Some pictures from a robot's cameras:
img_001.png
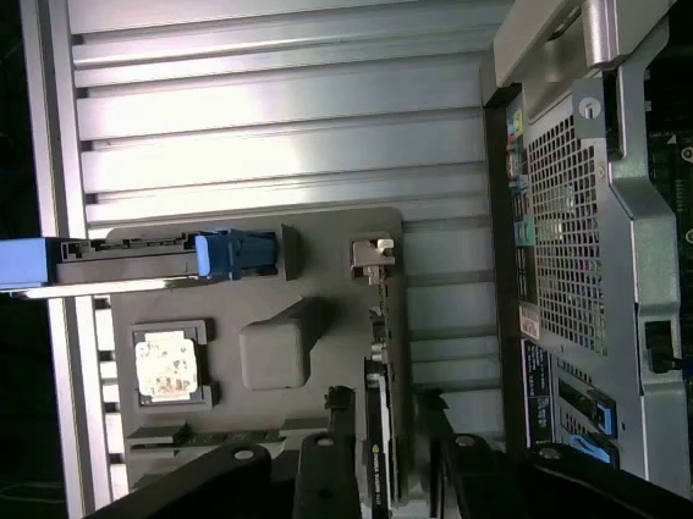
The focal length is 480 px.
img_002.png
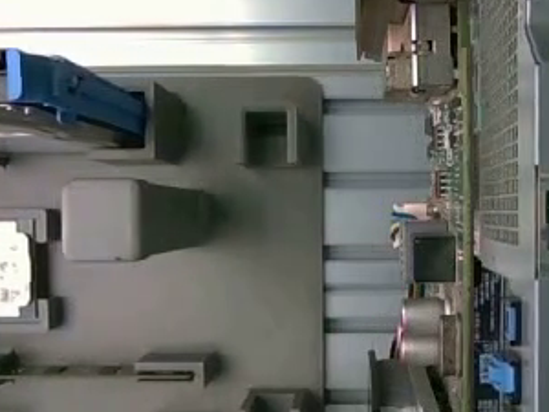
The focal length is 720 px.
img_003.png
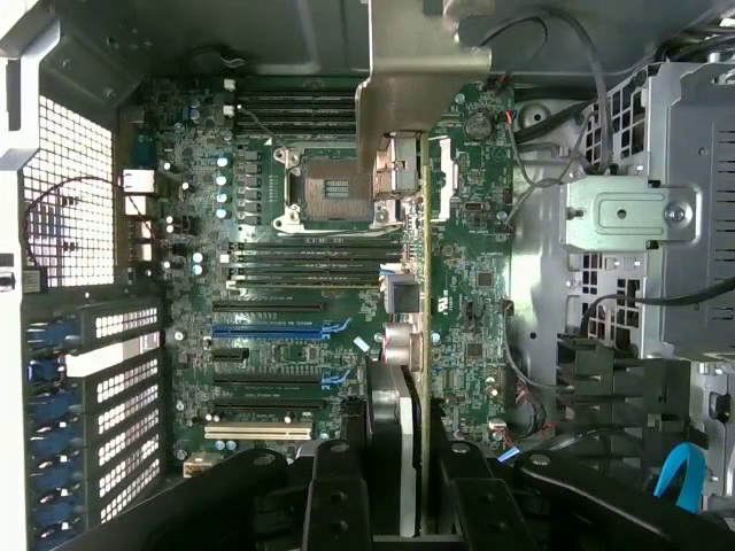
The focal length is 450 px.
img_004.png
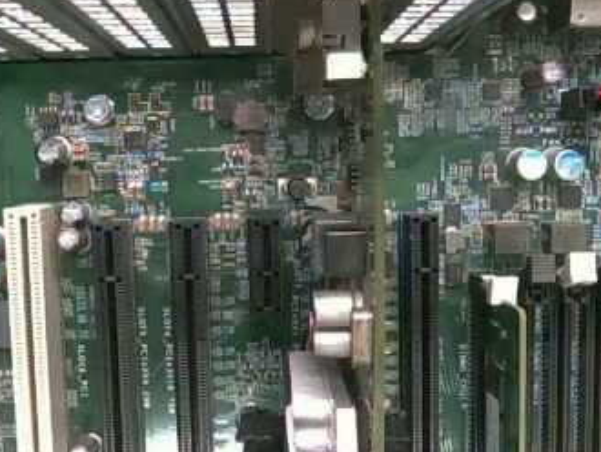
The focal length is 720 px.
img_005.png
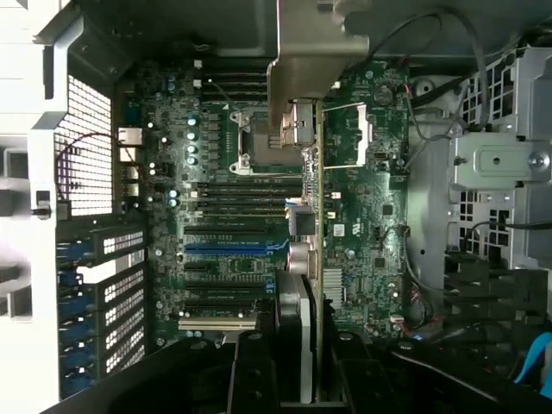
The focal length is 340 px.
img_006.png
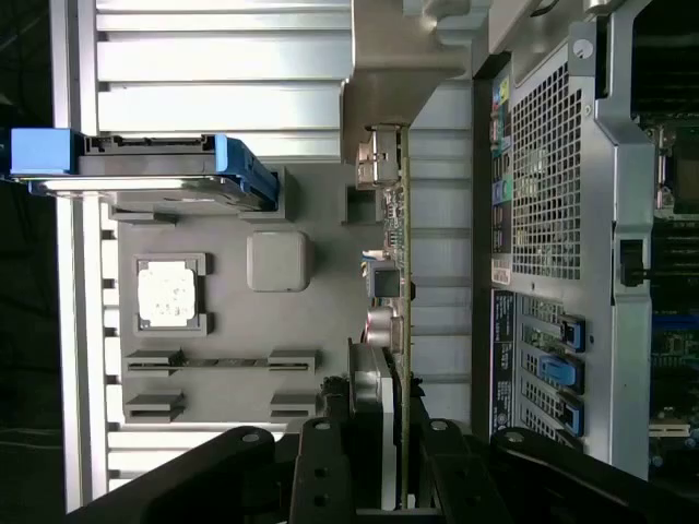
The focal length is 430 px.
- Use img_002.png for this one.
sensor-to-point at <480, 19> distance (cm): 33.0
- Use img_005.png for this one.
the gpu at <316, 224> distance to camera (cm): 13.2
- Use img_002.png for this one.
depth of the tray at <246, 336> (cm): 39.4
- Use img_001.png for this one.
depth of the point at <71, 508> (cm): 37.3
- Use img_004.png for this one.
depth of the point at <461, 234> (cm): 19.6
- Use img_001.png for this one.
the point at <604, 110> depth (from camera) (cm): 19.1
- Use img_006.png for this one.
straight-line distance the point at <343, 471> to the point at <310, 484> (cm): 0.8
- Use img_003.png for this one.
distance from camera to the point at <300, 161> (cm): 36.4
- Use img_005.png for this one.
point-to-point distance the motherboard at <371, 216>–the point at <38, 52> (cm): 32.6
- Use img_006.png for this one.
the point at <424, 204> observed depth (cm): 34.5
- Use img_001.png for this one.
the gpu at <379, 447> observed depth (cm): 27.4
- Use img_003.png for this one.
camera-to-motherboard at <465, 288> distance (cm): 37.1
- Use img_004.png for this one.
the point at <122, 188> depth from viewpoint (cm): 19.1
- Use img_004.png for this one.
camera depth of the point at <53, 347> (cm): 18.6
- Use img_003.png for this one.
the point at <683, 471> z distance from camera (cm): 28.3
